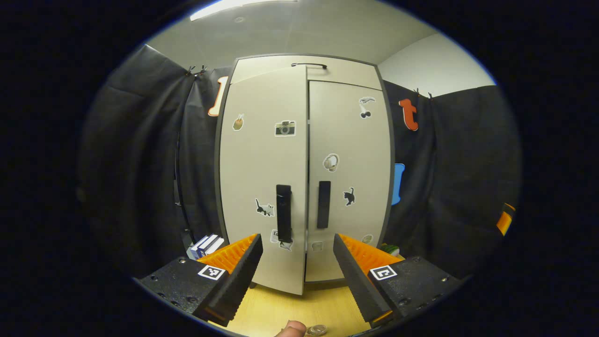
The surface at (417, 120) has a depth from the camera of 77.0 centimeters.
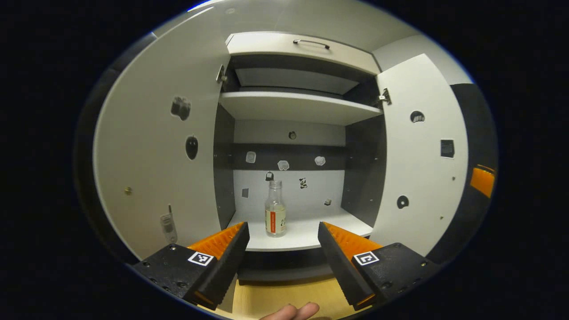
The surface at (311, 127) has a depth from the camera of 56.1 centimeters.
